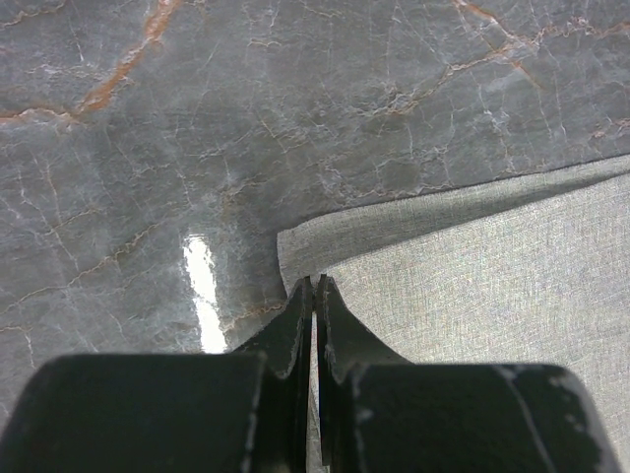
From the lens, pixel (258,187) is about eighteen centimetres away.
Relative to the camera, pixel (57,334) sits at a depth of seventeen centimetres.
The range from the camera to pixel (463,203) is nineteen centimetres.
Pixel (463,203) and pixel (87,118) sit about seventeen centimetres from each other.
